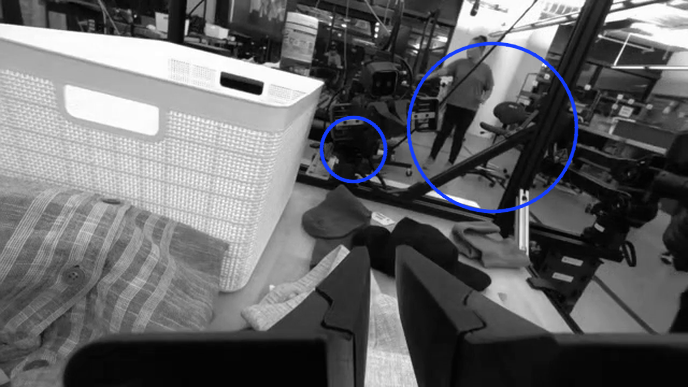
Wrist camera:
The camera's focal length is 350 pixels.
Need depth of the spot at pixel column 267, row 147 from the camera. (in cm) 31.4
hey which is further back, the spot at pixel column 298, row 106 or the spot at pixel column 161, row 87 spot at pixel column 298, row 106
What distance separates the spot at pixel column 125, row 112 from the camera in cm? 30.4
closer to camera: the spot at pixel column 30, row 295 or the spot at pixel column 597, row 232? spot at pixel column 30, row 295
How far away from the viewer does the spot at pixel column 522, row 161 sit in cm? 72.2
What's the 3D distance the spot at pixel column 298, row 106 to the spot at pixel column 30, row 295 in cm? 26.1
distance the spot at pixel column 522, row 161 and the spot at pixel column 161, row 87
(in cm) 67.9
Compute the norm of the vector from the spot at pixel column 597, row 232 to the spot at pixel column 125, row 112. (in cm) 92.3
